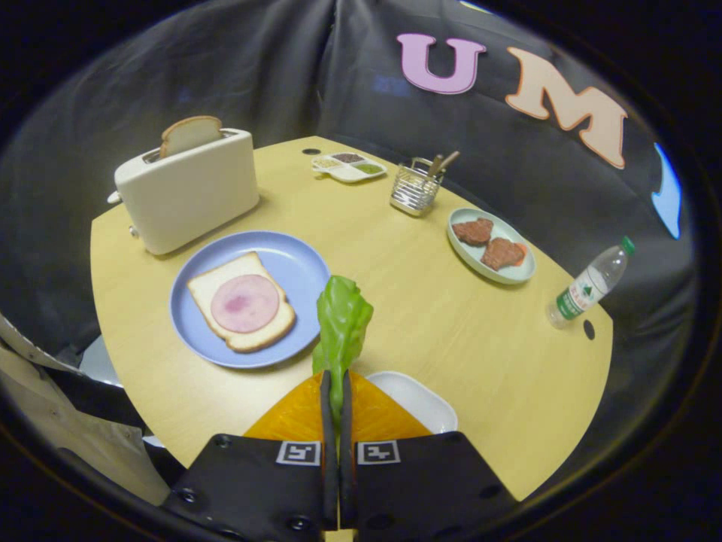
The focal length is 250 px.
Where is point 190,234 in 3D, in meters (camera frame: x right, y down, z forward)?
(-0.259, -0.068, 0.310)

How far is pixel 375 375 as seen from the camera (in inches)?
9.58

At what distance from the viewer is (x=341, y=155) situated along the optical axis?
60.4 cm

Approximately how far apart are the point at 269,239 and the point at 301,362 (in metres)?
0.195

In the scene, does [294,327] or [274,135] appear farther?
[274,135]

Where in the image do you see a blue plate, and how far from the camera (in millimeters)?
(296, 263), 324 millimeters

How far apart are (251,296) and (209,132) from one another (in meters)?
0.271

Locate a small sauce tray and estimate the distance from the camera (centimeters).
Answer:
[349, 167], 55.0 centimeters

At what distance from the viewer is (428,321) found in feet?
1.038

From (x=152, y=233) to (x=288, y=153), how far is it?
50.9cm

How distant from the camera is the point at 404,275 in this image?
0.366m

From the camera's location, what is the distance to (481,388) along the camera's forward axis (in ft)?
0.838

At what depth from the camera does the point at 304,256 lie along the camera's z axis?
324mm

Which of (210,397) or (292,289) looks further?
(292,289)

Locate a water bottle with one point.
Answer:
(588, 285)

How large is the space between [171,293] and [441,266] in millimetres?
394

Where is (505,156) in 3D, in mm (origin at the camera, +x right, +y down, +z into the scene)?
(405, -363, 522)

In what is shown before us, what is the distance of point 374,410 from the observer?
94 millimetres

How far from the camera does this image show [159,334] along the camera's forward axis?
227 mm

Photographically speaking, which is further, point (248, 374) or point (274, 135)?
point (274, 135)

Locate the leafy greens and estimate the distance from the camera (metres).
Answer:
(341, 323), 0.142 metres

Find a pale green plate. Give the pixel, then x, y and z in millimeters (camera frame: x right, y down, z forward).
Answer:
[518,275], at (302, 6, 404)

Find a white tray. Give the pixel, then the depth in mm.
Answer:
(416, 399), 230 mm
